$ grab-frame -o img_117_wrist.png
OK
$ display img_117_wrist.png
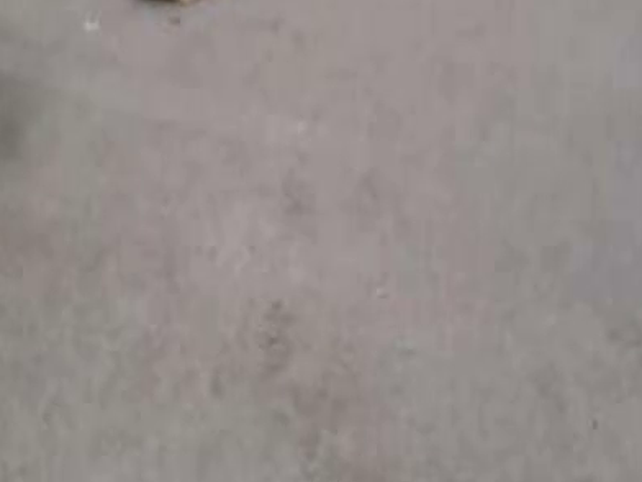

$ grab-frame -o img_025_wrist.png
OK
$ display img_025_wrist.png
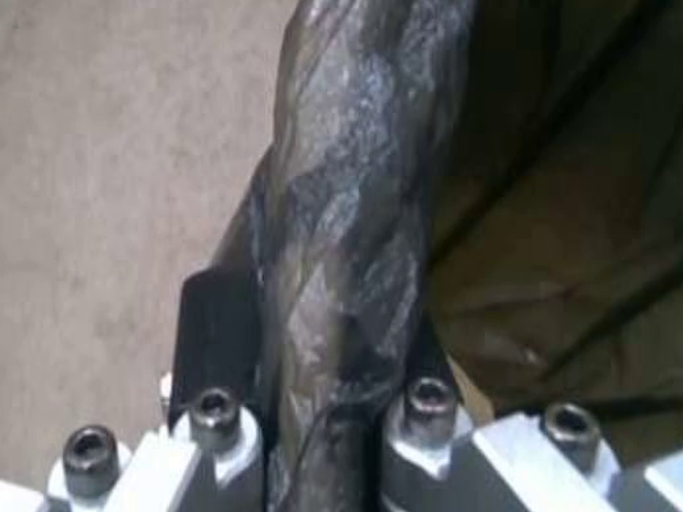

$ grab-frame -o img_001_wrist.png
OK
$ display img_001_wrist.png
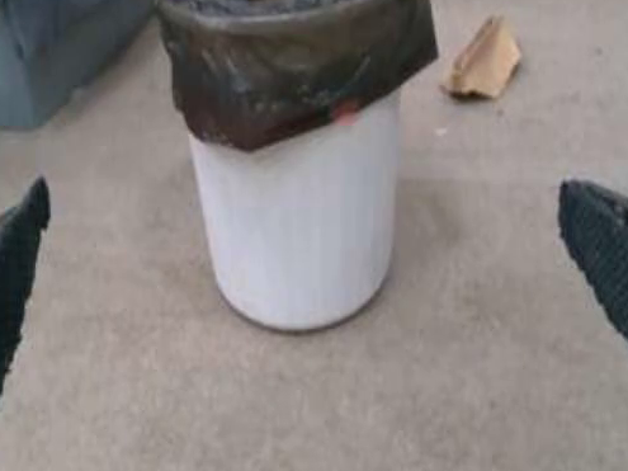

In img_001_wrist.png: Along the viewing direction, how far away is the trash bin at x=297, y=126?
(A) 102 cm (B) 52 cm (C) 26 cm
B
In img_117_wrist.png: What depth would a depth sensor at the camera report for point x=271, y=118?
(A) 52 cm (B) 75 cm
B
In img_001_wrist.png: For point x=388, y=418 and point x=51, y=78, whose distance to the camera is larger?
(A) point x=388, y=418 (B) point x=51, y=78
B
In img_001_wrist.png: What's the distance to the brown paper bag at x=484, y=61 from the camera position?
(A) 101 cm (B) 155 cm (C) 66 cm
A
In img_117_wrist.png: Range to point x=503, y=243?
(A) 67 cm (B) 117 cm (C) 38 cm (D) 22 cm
A
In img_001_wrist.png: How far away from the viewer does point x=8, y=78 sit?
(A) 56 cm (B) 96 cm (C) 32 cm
B
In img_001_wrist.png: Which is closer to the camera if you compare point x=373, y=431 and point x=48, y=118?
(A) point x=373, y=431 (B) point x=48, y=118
A
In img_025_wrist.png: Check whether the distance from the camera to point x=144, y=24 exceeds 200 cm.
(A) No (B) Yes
A
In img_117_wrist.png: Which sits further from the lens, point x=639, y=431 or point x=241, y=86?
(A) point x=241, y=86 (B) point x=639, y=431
A
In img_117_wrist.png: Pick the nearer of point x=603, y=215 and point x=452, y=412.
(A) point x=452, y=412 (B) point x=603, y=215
A
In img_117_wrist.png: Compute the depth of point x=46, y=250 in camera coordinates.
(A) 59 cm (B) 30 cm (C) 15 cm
A
